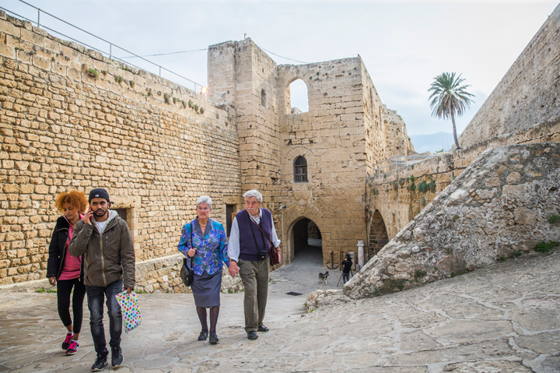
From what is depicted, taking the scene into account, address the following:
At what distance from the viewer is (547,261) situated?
3.46 meters

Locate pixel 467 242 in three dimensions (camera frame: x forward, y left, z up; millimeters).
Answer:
(3996, -2140, -638)

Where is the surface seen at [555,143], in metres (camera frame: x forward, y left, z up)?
(4.05, -3.18, 0.49)

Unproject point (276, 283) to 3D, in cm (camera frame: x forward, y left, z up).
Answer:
(1205, 12, -334)

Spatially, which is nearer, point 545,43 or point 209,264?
point 209,264

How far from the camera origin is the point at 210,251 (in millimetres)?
3762

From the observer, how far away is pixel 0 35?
613 centimetres

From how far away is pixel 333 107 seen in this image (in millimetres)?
15039

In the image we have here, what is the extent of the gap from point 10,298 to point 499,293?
6.33m

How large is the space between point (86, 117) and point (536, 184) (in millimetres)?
8157

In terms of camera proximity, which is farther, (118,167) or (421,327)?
(118,167)

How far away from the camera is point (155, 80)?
31.8 ft

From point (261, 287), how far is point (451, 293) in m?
1.94

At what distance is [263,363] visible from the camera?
2768 millimetres

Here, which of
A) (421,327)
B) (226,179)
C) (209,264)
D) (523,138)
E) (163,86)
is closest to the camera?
(421,327)

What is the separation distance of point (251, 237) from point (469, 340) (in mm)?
2222

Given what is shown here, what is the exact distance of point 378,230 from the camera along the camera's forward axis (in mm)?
13969

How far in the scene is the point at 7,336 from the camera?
3.69 meters

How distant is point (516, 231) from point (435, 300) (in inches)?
54.6

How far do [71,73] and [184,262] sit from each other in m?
5.86

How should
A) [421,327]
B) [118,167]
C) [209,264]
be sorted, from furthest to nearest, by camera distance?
[118,167], [209,264], [421,327]

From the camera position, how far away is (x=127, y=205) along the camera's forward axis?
8.48 m

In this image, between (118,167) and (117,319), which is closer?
(117,319)
